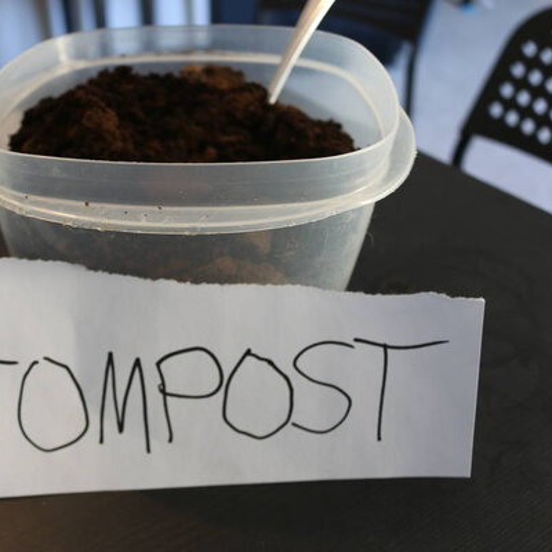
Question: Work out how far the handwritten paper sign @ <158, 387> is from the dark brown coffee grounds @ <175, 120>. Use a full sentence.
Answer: The estimated distance from the dark brown coffee grounds @ <175, 120> to the handwritten paper sign @ <158, 387> is 11.5 cm.

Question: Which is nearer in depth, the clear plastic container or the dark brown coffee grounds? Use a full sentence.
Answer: Looking at the clear plastic container and the dark brown coffee grounds, the camera sits closer to the clear plastic container.

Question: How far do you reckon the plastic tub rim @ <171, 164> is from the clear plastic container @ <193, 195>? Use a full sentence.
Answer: The Euclidean distance from the plastic tub rim @ <171, 164> to the clear plastic container @ <193, 195> measures 1.4 cm.

